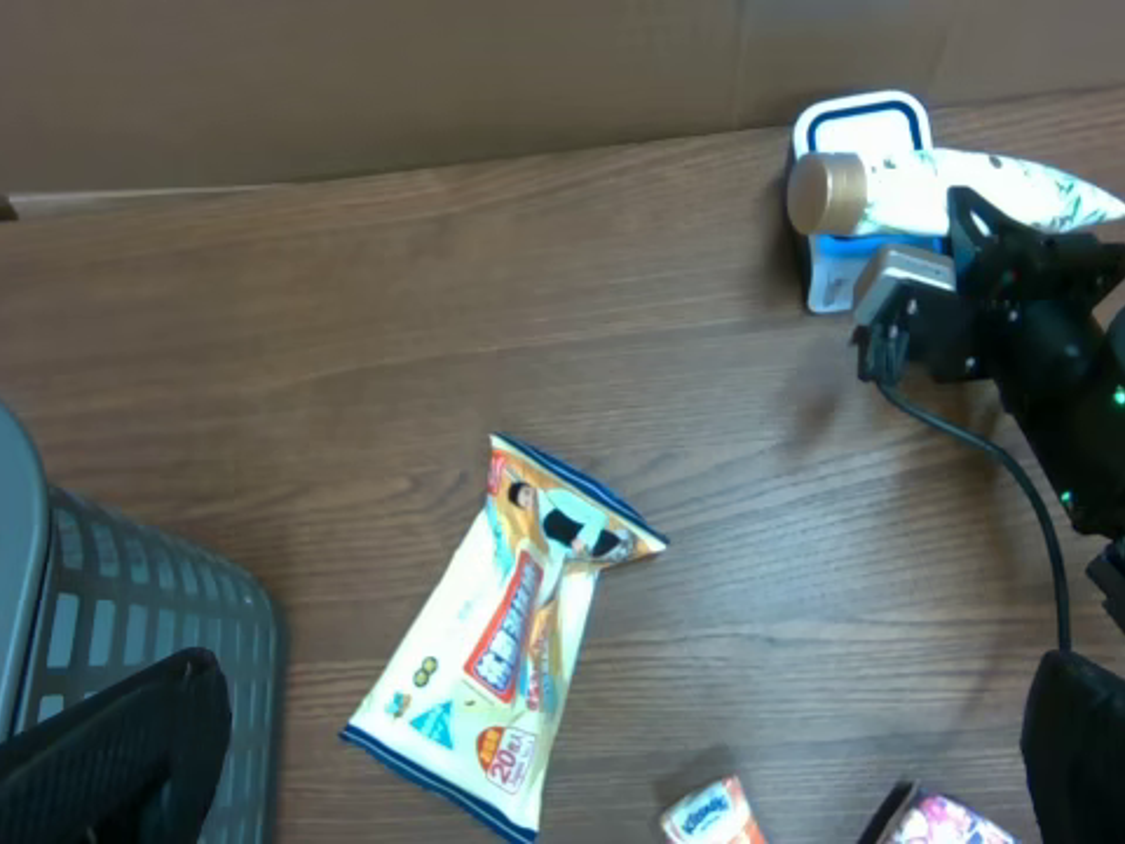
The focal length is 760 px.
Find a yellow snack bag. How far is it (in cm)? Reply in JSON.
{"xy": [455, 718], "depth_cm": 46.2}
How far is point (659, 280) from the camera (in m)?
0.57
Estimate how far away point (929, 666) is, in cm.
47.8
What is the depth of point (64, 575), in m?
0.29
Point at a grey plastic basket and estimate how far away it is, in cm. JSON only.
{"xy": [29, 596], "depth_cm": 24.8}
